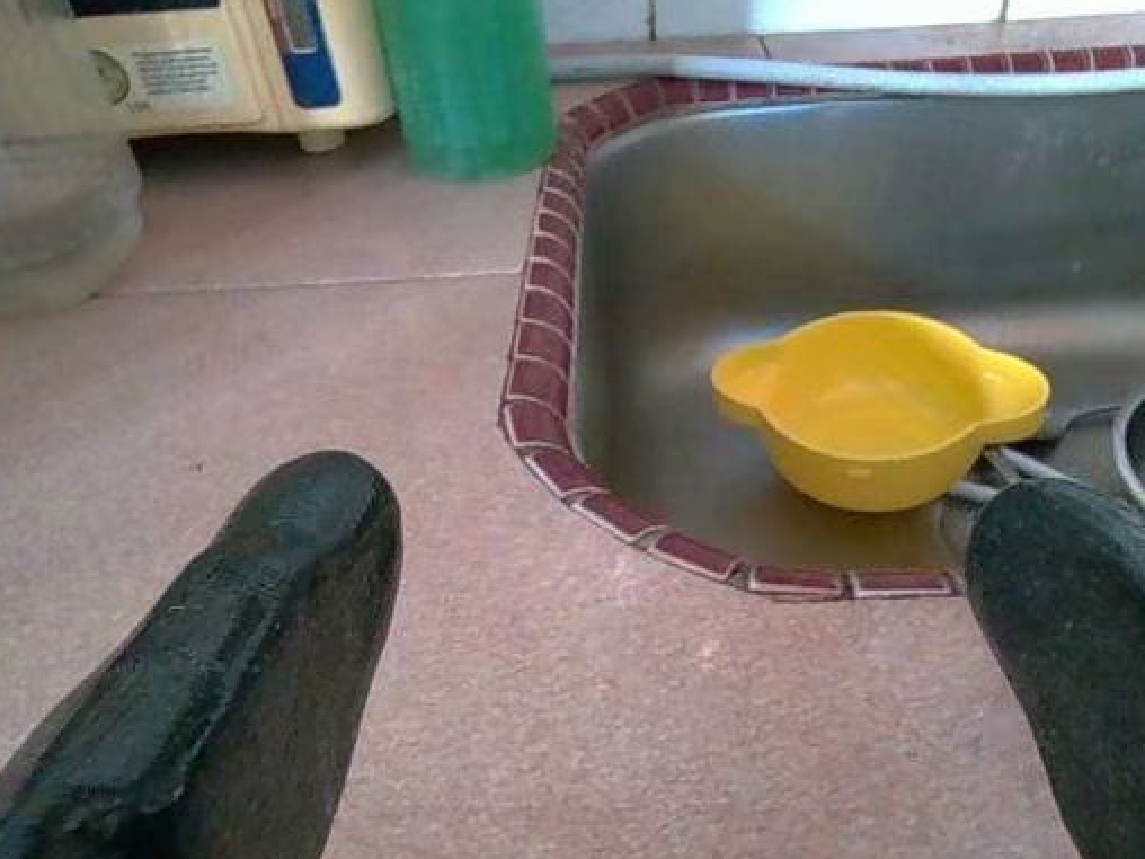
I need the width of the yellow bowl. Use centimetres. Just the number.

12

